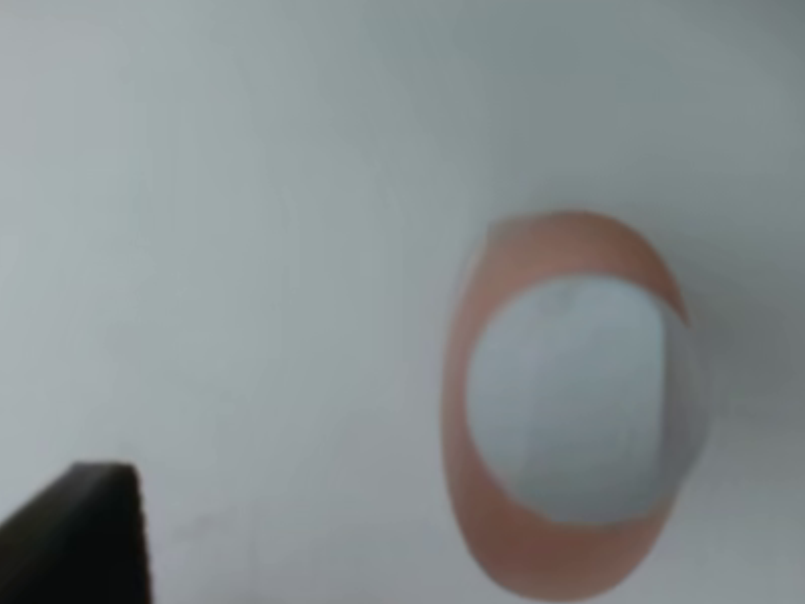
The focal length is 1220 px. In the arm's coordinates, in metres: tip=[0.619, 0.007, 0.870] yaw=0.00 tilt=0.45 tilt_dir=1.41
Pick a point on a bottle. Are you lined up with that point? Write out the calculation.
Bottle: at (570, 413)
Spot straight below the gripper: (479, 450)
Gap right in the picture ≈ 0.011 m
Gap up in the picture ≈ 0.005 m
Picture right, in the arm's axes = (cos(yaw), sin(yaw)) = (cos(0.00), sin(0.00)) = (1.000, 0.000)
Picture up, in the arm's axes = (-sin(yaw), cos(yaw)) = (0.000, 1.000)
Move = gap right · picture right + gap up · picture up = 0.011 · (1.000, 0.000) + 0.005 · (0.000, 1.000) = (0.011, 0.005) m
Goal = tip + move = (0.619, 0.007) + (0.011, 0.005) = (0.630, 0.012) m
Length of the move = √(0.011² + 0.005²) = 0.012 m
Lined up (within 0.02 m)? 0.012 < 0.02, so yes
